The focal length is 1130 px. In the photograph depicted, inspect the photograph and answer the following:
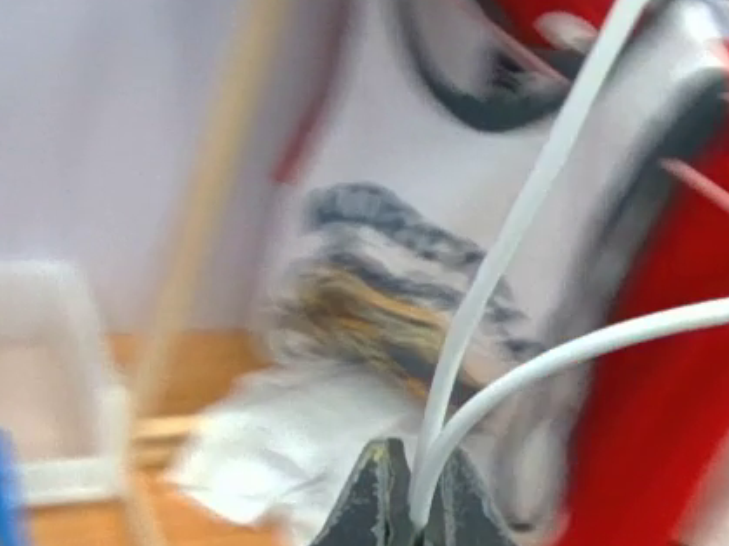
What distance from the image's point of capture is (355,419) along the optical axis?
83.0 centimetres

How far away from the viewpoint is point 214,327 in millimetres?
948

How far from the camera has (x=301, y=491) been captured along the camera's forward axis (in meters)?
0.800

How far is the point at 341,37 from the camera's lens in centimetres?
80.6

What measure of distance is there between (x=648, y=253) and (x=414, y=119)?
0.180 metres

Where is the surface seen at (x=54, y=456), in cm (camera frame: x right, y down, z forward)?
(-21.4, 12.9, 79.2)

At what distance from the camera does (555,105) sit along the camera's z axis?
1.935 ft

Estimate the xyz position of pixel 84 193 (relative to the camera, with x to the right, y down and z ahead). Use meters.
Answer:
(-0.196, -0.055, 0.813)

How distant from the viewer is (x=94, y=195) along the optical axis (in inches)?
32.24

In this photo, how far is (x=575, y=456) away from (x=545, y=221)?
136 mm

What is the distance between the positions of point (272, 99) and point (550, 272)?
0.290m

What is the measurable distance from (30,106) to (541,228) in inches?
13.87

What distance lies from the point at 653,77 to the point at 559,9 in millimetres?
109

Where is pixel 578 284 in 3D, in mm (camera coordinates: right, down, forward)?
(115, 7, 600)

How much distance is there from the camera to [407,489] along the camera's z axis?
0.123 meters

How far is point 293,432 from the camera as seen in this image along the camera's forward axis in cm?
81.3

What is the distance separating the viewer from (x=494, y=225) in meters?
0.647
